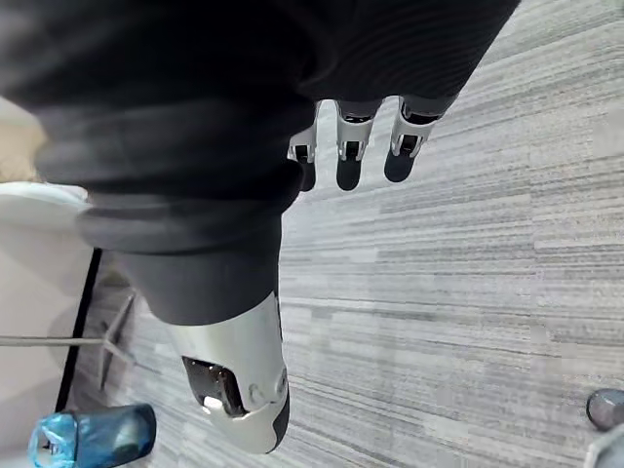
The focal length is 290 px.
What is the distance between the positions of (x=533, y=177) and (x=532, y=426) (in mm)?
411

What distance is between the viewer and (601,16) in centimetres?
51.3

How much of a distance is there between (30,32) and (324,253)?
0.736 metres

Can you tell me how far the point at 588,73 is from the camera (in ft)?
1.665

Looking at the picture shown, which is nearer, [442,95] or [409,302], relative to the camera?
[442,95]

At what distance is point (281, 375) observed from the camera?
8.2 cm

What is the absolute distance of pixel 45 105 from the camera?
0.044 meters

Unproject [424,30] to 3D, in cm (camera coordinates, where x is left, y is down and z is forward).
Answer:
(-2.4, -4.3, 5.9)

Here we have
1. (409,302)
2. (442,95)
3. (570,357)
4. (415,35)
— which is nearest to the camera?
(415,35)

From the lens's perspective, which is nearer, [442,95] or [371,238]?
[442,95]

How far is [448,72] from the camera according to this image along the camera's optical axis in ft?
0.250

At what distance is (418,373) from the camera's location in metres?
0.559

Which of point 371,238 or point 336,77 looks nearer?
point 336,77

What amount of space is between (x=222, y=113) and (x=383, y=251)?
0.645 m

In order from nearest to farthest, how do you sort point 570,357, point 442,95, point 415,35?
point 415,35 < point 442,95 < point 570,357

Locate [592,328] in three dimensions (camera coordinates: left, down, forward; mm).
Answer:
(-433, 126, 437)

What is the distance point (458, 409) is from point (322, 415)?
29.0 cm

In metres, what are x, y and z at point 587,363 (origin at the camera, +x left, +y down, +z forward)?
(-0.419, 0.176, 0.430)

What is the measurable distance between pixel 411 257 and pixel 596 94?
41.7 cm

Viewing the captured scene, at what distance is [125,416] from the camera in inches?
41.79

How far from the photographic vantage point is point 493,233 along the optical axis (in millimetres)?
542

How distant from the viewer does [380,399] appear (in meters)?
0.589

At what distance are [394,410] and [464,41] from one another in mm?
638
